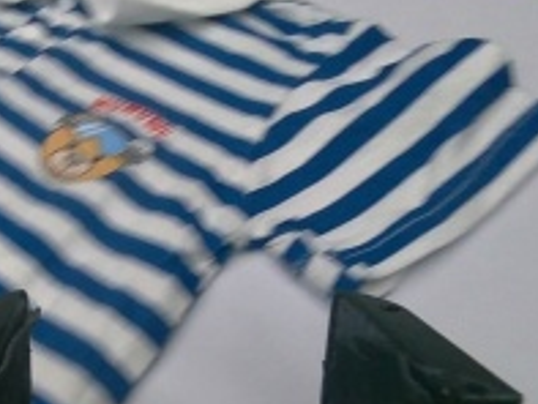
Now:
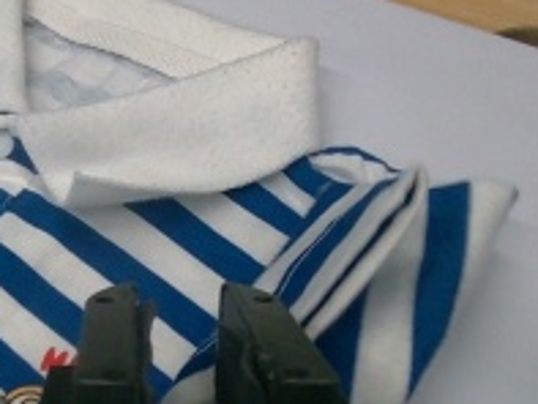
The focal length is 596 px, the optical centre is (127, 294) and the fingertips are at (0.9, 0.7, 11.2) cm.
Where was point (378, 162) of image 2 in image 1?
[309, 3]
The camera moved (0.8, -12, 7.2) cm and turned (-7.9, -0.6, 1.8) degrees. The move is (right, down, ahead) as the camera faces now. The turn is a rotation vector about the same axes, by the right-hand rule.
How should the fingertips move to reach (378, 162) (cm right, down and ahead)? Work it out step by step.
Match in image 1: (309, 3)
Lens distortion: small
With the camera's turn undone = (309, 3) rotated by (7.9, 0.6, -1.8) degrees = (320, -115)
Disparity in y = -115 - 162 = -277 px
Pixels from centre = -115 - 294 = -409 px
Depth = (focal length · move down - pixels from centre · move ahead) / disparity = (596 · (-12) - (-409) · 7.2) / (-277) = (-7152 - (-2944.8)) / (-277) = -4207.2 / (-277) = 15.2 cm
Right of the camera = (x - centre x) · depth / focal length = (378 - 127) · 15.2 / 596 = 6.4 cm
Down from the camera = (y - centre y) · depth / focal length = (162 - 294) · 15.2 / 596 = -3.4 cm
Offset = (right, down, depth) - fingertips = (6.4, -3.4, 15.2) - (0.9, 0.7, 11.2) = (5.5, -4.1, 4.0) cm
If I closed now, would that point be between the fingertips? no
